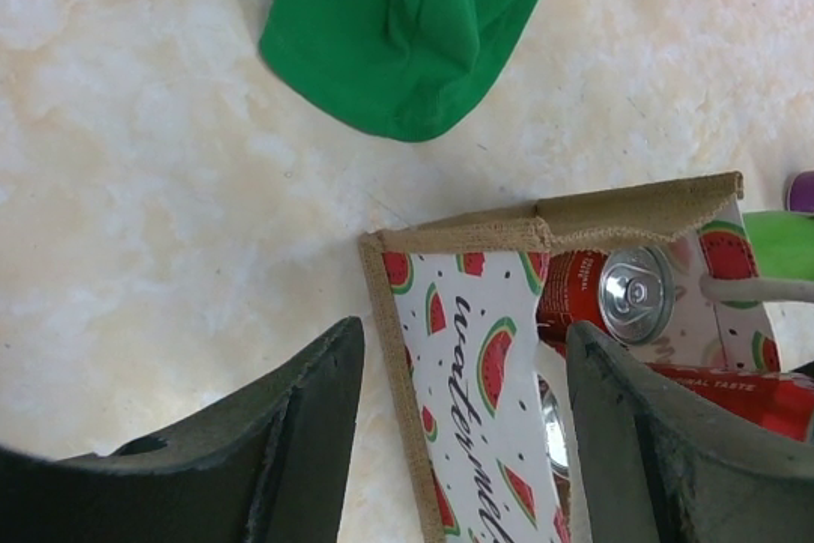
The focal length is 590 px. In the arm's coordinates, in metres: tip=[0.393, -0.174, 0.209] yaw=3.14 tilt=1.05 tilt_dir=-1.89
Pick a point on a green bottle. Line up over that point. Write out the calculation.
Green bottle: pixel (796, 245)
Going straight down, the gripper lands at: (299, 328)
Gap right in the picture ≈ 0.316 m
Gap up in the picture ≈ 0.054 m
Picture right, in the arm's axes = (cos(yaw), sin(yaw)) = (cos(3.14), sin(3.14)) = (-1.000, 0.002)
Picture up, in the arm's axes = (-sin(yaw), cos(yaw)) = (-0.002, -1.000)
Move = gap right · picture right + gap up · picture up = 0.316 · (-1.000, 0.002) + 0.054 · (-0.002, -1.000) = (-0.316, -0.053) m
Goal = tip + move = (0.393, -0.174) + (-0.316, -0.053) = (0.077, -0.227) m
Length of the move = √((-0.316)² + (-0.053)²) = 0.320 m
Lined up already (within 0.02 m)? 0.320 ≥ 0.02, so no
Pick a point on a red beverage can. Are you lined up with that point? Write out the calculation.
Red beverage can: pixel (620, 291)
Going straight down, the gripper lands at: (299, 328)
Gap right in the picture ≈ 0.130 m
Gap up in the picture ≈ 0.018 m
Picture right, in the arm's axes = (cos(yaw), sin(yaw)) = (cos(3.14), sin(3.14)) = (-1.000, 0.002)
Picture up, in the arm's axes = (-sin(yaw), cos(yaw)) = (-0.002, -1.000)
Move = gap right · picture right + gap up · picture up = 0.130 · (-1.000, 0.002) + 0.018 · (-0.002, -1.000) = (-0.130, -0.018) m
Goal = tip + move = (0.393, -0.174) + (-0.130, -0.018) = (0.263, -0.192) m
Length of the move = √((-0.130)² + (-0.018)²) = 0.131 m
Lined up (within 0.02 m)? 0.131 ≥ 0.02, so no
